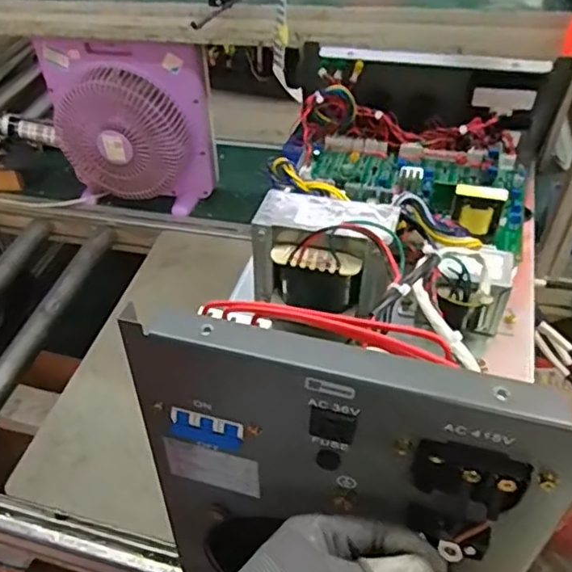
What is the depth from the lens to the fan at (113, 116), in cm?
114.9
